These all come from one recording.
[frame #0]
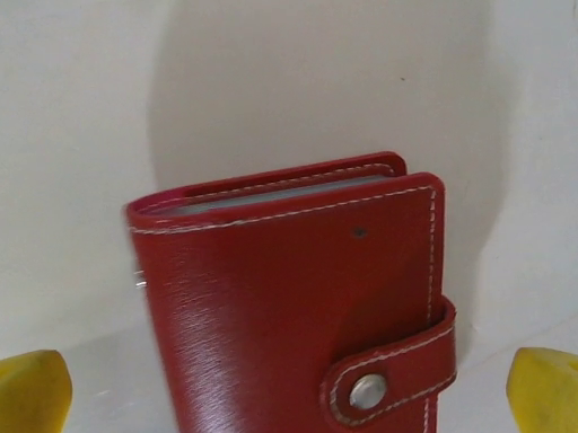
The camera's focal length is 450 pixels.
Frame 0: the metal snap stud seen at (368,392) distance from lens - 11 cm.
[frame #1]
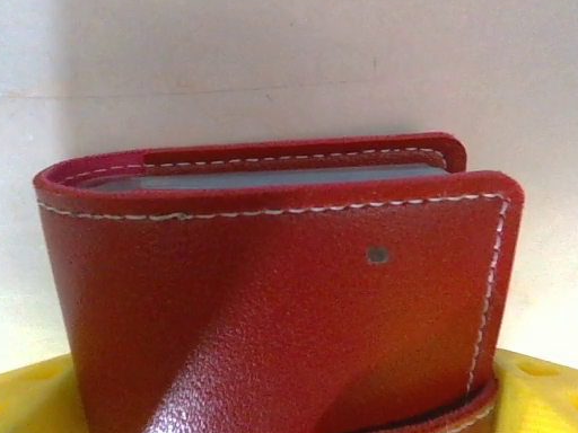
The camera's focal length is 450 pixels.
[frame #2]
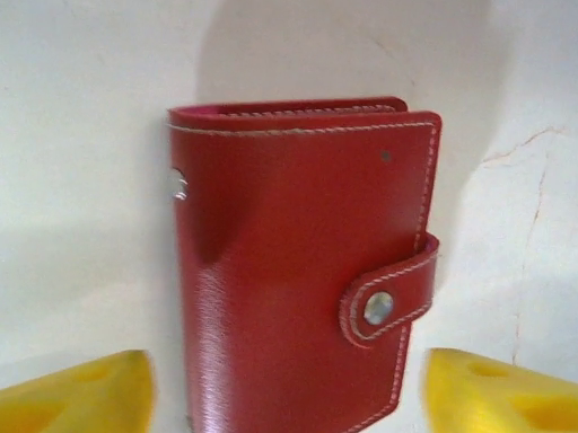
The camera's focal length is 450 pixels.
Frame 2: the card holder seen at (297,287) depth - 11 cm.
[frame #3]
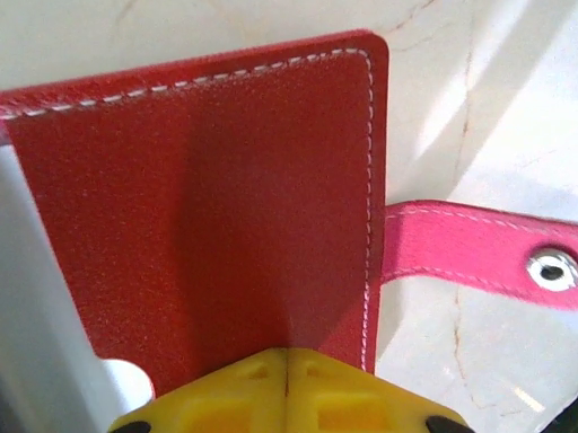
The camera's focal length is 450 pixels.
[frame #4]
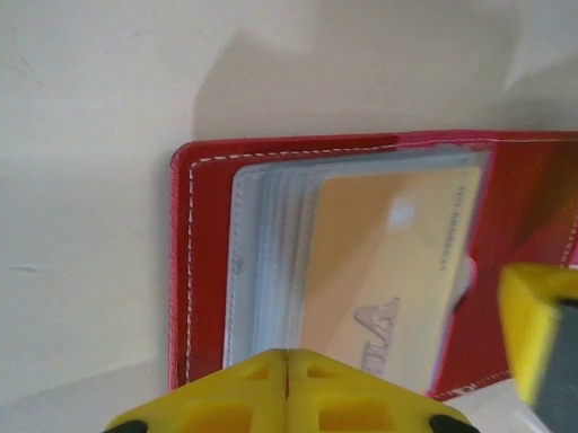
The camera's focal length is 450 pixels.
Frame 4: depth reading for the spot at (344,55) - 10 cm.
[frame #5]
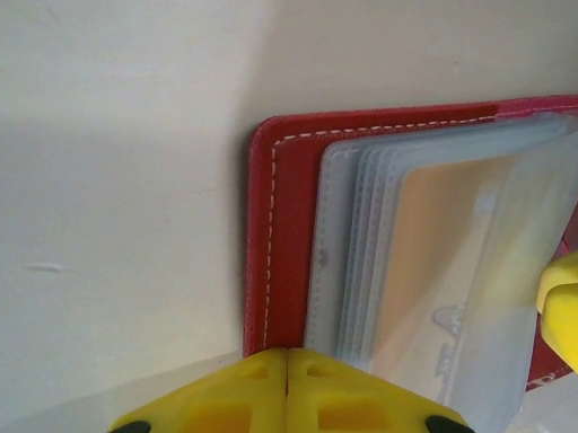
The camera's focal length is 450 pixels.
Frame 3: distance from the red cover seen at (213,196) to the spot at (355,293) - 4 cm.
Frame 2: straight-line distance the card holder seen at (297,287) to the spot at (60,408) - 6 cm.
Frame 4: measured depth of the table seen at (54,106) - 7 cm.
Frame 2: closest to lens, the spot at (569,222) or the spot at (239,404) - The spot at (239,404).
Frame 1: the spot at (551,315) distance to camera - 11 cm.
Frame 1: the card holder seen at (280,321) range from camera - 6 cm.
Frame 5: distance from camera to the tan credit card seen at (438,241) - 10 cm.
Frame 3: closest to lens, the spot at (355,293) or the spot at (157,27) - The spot at (157,27).
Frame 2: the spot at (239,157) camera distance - 10 cm.
